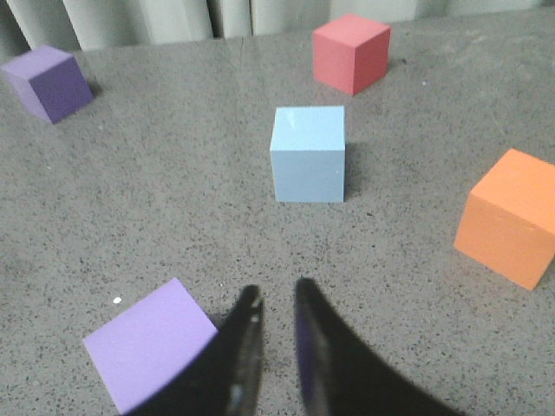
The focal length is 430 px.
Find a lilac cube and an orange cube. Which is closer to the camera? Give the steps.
Lilac cube: pixel (149, 342), depth ≈ 23.5 cm
Orange cube: pixel (509, 217), depth ≈ 27.6 cm
Compare the depths: 23.5 < 27.6
Closer: lilac cube
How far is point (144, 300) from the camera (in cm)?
25.3
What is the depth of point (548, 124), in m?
0.422
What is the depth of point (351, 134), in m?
0.439
